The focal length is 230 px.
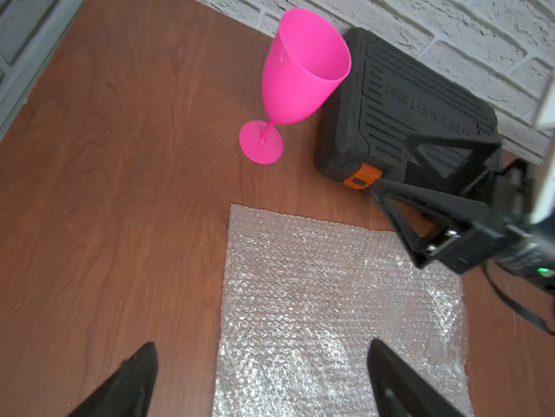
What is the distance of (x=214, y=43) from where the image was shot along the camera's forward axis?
1.334ft

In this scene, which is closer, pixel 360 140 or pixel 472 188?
pixel 472 188

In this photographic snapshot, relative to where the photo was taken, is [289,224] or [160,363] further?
[289,224]

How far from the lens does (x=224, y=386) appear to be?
0.862 feet

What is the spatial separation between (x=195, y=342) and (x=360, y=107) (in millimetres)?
382

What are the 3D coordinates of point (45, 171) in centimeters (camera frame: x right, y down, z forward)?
(-27.5, -4.1, 26.2)

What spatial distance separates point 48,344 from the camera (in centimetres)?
22.0

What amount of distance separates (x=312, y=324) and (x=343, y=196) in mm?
199

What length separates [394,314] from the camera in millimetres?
370

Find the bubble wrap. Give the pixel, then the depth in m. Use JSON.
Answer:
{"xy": [333, 306], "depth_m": 0.338}

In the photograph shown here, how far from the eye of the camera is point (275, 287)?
1.039 feet

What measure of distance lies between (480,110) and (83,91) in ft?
2.315

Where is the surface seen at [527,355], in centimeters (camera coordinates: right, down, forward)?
(45.9, 25.3, 44.9)

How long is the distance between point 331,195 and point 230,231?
0.181m

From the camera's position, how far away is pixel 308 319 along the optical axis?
32.0 centimetres

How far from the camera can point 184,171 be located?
0.320m

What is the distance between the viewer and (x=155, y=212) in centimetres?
29.2
